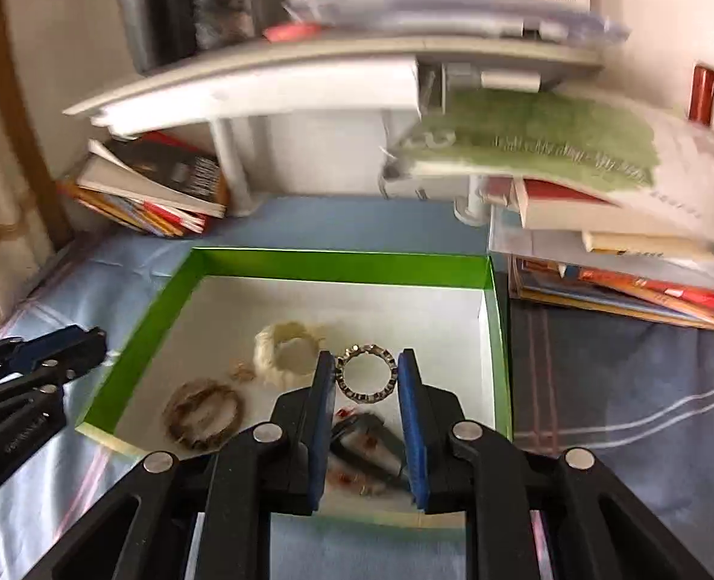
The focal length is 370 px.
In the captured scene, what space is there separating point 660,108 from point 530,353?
0.405 metres

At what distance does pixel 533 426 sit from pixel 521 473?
21.6 centimetres

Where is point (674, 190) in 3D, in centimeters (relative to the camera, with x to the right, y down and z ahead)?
(21.3, -6.3, 17.5)

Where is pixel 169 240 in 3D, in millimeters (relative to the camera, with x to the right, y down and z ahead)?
(-263, -66, 472)

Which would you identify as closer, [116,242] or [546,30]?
[546,30]

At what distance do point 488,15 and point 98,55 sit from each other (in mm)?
673

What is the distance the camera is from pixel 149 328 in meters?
0.276

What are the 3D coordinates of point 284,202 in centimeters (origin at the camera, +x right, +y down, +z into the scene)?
(-11.0, -13.1, 54.6)

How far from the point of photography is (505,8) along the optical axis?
16.3 cm

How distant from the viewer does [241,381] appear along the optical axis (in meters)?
0.303

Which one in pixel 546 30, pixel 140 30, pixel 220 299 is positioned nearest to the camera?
pixel 546 30

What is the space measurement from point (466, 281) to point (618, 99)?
0.868 ft

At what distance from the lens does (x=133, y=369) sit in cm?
25.7

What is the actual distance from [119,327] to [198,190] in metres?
0.220

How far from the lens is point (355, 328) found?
334 mm

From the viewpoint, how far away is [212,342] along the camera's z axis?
13.23 inches

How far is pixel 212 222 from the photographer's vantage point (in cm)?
49.9

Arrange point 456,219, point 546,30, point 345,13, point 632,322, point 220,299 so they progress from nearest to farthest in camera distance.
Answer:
point 546,30, point 345,13, point 632,322, point 220,299, point 456,219

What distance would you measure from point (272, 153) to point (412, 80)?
417mm

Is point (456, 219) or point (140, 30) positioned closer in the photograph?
point (140, 30)

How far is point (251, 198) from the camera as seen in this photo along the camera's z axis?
21.19 inches

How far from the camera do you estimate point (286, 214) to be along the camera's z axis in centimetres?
51.9

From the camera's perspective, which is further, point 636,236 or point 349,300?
point 349,300
